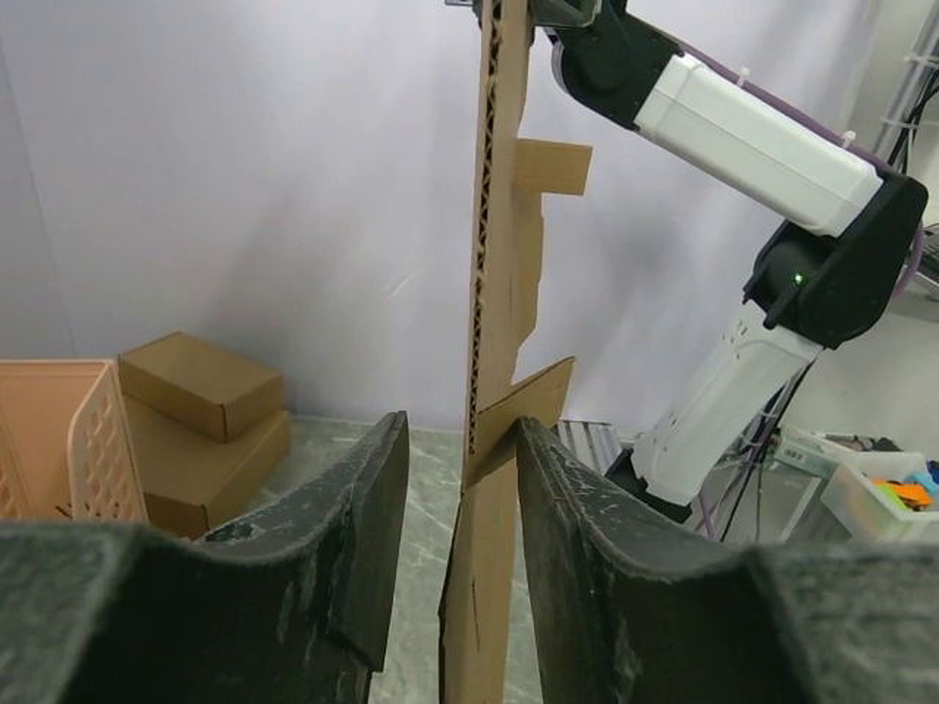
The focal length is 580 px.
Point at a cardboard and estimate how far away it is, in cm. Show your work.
Location: (207, 387)
Edge pixels: (124, 353), (268, 414)
Apparent span = sqrt((268 - 124)^2 + (414 - 353)^2) = 156 px
Actual span: about 19.3 cm
Depth = focal length * actual span / apparent span = 580 * 19.3 / 156 = 71.8 cm
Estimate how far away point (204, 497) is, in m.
0.586
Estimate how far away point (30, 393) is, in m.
0.407
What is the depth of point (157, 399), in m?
0.685
